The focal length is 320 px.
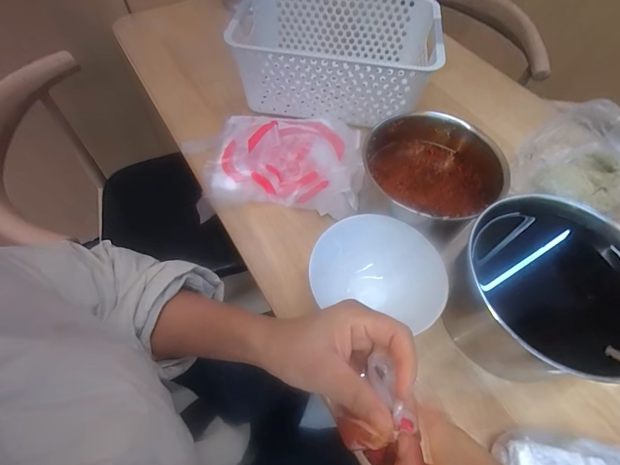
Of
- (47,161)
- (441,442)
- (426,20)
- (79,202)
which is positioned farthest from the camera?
(79,202)

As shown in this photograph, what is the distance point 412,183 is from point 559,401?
275 millimetres

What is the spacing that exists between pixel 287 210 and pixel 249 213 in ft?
0.168

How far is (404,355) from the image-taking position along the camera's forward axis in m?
0.200

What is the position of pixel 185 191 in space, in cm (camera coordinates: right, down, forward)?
(-34.8, -11.5, 89.7)

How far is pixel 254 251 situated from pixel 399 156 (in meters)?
0.225

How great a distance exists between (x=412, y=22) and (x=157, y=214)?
79.1cm

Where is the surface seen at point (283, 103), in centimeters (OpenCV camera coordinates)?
(-4.3, -20.7, 52.0)

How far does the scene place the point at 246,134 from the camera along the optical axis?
19.42 inches

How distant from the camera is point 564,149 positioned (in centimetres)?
50.2

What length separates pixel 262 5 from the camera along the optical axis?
51.8 cm

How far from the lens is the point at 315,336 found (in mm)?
227

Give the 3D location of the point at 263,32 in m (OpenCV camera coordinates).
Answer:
(-0.080, -0.345, 0.555)

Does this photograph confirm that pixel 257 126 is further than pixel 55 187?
No

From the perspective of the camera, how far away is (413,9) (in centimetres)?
53.5

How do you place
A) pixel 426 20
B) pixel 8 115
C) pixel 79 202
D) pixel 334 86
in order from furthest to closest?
pixel 79 202 > pixel 8 115 > pixel 426 20 > pixel 334 86

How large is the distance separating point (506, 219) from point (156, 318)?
0.359 metres

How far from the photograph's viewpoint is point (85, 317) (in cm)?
23.5

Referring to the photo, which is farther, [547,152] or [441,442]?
[547,152]

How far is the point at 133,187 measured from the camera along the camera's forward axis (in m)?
0.869

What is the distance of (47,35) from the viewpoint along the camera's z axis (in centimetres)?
59.9

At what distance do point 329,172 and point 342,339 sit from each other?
0.277 metres
